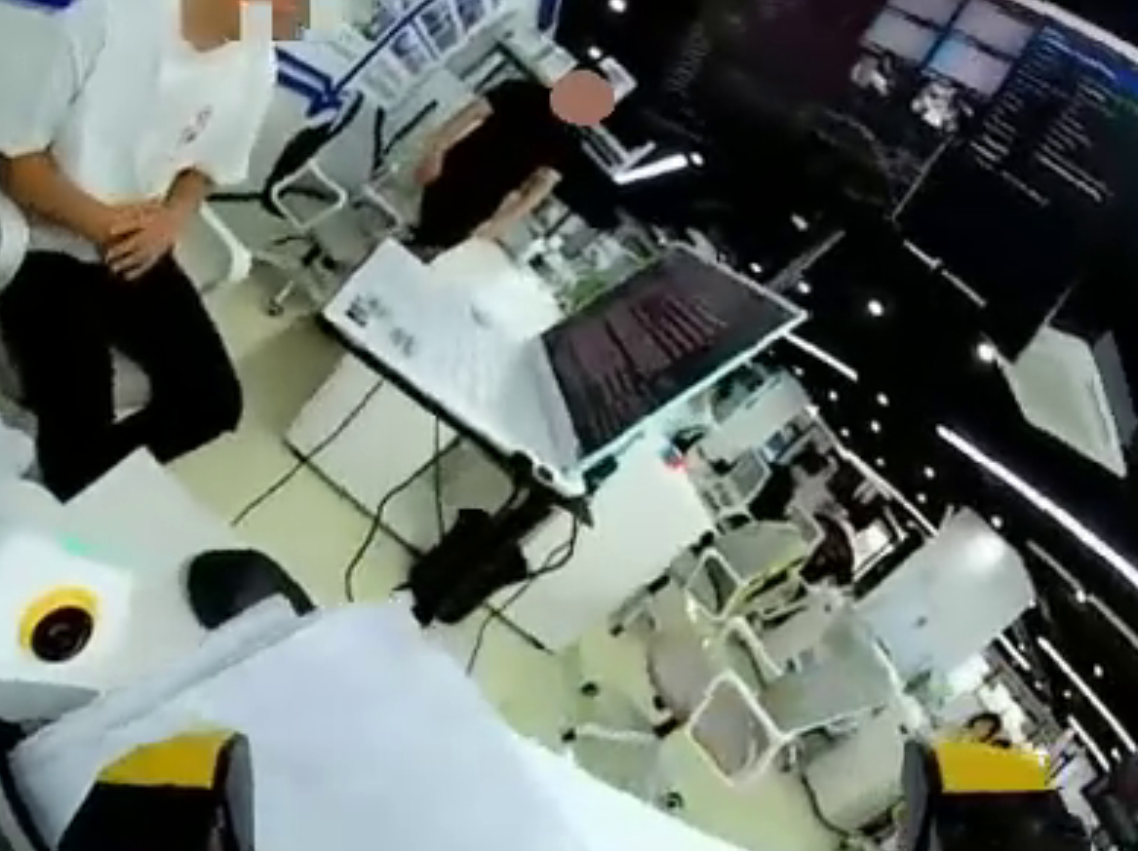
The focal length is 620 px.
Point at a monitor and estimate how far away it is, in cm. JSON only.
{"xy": [683, 323], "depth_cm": 59.1}
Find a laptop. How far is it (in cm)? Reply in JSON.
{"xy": [560, 396], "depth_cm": 63.5}
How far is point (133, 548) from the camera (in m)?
0.29
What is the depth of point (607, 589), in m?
2.07
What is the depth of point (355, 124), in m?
2.27
